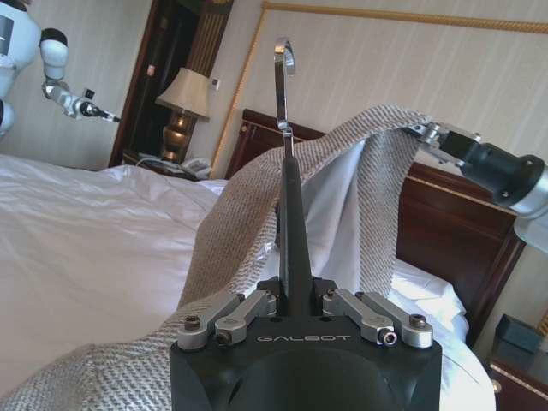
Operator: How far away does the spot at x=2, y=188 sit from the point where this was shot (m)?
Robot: 1.07 m
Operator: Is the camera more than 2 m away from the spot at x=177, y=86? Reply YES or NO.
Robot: YES
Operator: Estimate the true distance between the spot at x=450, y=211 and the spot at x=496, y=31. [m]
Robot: 0.95 m
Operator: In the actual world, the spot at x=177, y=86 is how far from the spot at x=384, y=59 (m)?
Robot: 1.51 m
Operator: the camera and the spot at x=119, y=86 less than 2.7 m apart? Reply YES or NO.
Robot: NO
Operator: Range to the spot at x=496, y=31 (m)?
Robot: 1.72 m
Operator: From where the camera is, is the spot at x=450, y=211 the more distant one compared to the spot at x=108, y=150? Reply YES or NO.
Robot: NO
